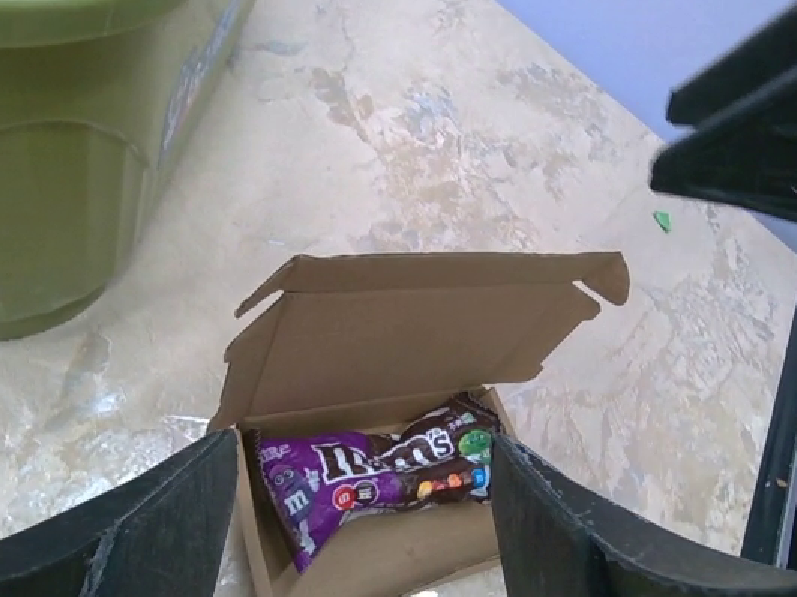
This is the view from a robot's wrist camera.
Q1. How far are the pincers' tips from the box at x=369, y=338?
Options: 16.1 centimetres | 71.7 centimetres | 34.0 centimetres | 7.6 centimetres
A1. 7.6 centimetres

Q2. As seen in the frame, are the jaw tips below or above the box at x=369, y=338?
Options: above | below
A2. below

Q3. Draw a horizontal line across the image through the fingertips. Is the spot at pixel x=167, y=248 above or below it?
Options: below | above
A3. above

